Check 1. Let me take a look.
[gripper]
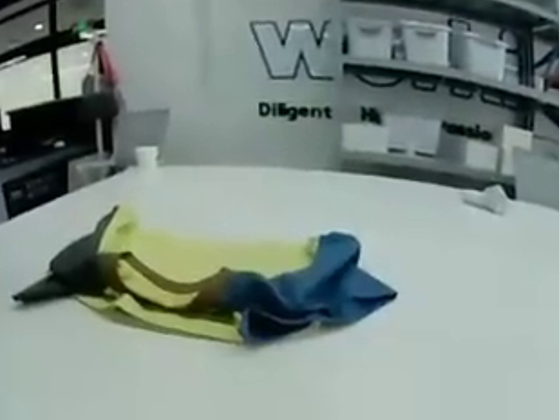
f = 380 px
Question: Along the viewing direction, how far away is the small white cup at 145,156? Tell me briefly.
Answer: Estimated at 3.5 feet.

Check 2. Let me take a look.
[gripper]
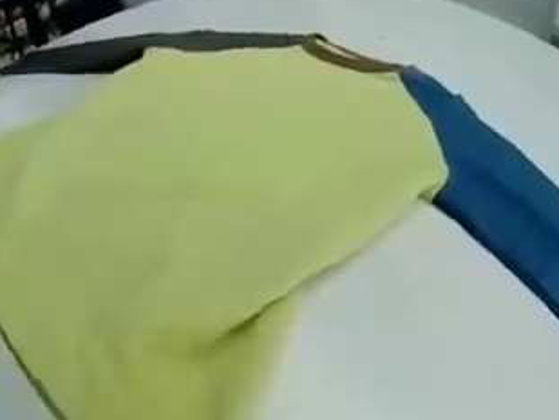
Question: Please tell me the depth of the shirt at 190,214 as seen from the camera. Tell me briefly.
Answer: It's roughly 0.7 feet from the lens.

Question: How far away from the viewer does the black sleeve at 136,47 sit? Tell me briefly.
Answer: I'd estimate 1.5 feet.

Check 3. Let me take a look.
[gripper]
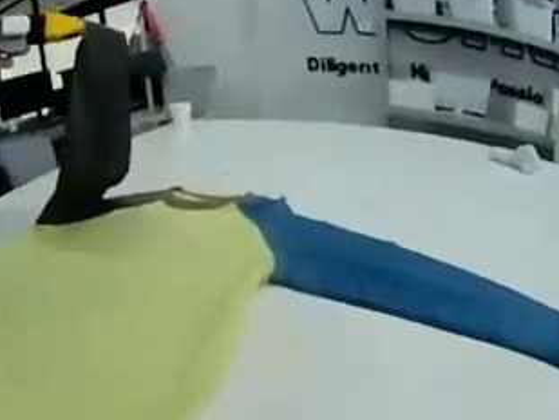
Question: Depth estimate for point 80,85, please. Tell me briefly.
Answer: I'd say 1.2 feet.

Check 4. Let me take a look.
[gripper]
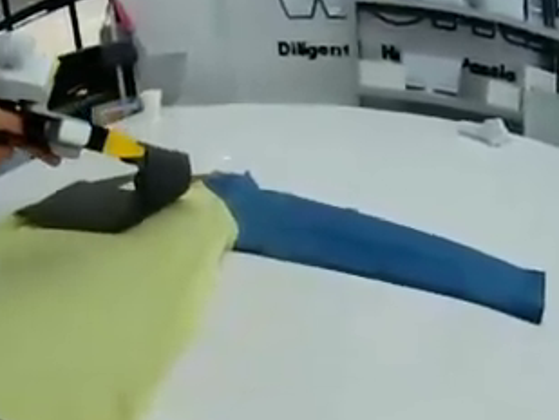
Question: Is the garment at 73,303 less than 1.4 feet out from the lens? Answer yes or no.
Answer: Yes

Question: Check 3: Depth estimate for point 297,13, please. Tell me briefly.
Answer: Somewhere near 8.4 feet.

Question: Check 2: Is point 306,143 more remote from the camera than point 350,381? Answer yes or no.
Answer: Yes

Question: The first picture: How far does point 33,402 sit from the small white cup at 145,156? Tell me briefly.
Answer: Looks like 3.1 feet.

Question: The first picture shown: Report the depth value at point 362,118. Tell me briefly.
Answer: 8.8 feet, roughly.

